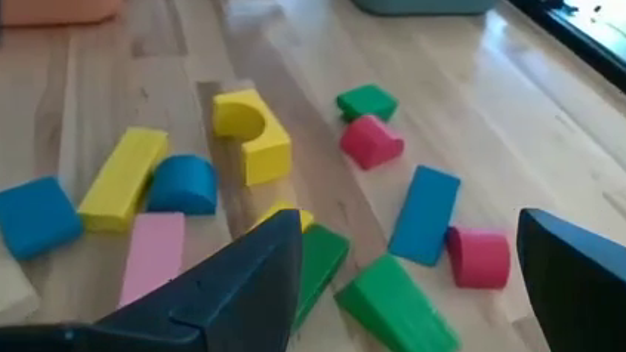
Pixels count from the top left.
If a person has spotted the red block at [372, 144], is looking rightward in the picture the right advice for finding the pink bar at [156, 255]?
No.
To bring the camera into contact with one of the pink bar or the small green block at [363, 101], which needs more travel?
The small green block.
If someone pokes the left side of the pink bar from the camera's perspective, does it slide closer or farther with respect to the red block at [372, 144]?
Closer.
Sorting items by how far they are from the camera, farthest first, does the small green block at [363, 101] come after the pink bar?
No.
